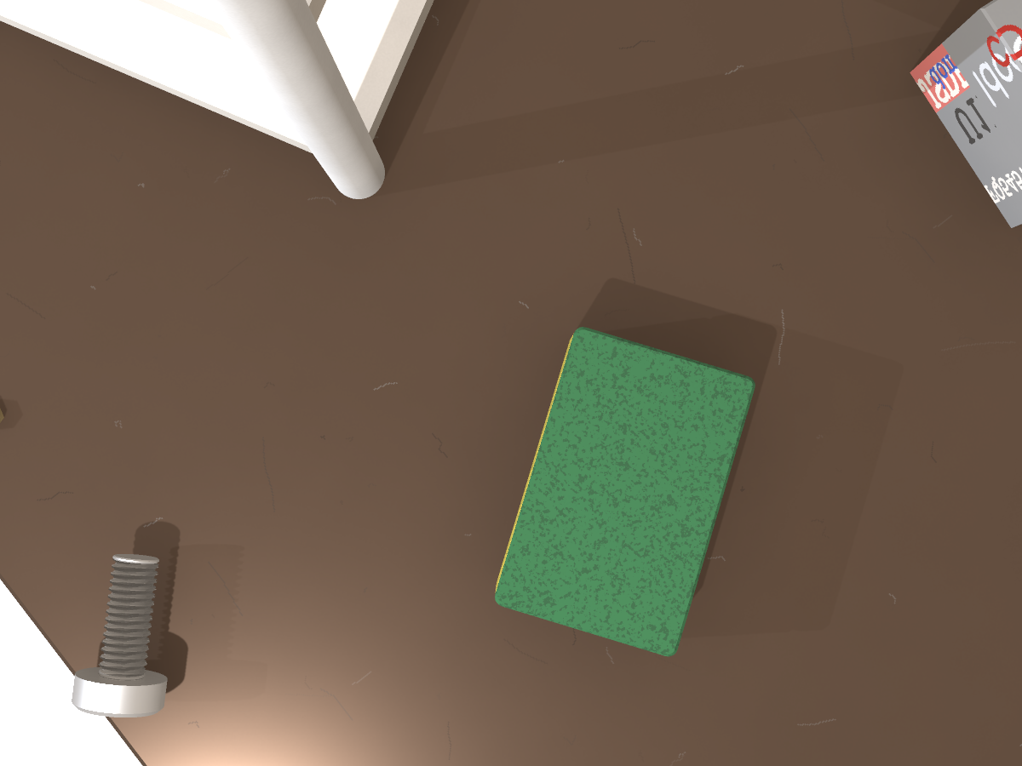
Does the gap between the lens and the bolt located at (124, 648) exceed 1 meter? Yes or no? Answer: no
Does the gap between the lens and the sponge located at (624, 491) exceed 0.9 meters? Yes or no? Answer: no
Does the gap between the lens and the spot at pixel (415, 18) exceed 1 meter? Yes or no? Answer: no
